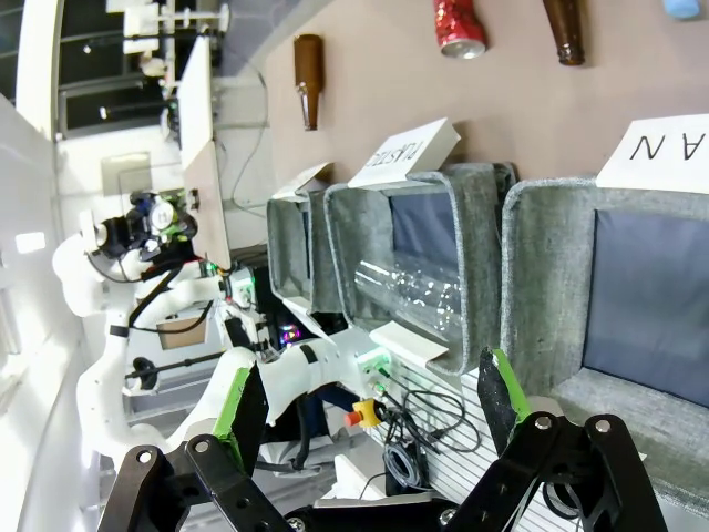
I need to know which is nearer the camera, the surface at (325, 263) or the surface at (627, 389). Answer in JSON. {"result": "surface at (627, 389)"}
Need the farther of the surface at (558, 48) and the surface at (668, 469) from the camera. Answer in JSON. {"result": "surface at (558, 48)"}
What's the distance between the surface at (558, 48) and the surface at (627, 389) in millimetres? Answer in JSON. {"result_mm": 304}
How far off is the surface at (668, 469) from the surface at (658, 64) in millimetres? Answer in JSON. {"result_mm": 298}
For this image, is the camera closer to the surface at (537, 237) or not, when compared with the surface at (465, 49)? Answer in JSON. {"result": true}
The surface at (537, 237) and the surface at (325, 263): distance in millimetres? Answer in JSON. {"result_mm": 412}
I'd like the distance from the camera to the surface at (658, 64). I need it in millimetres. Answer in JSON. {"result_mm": 207}
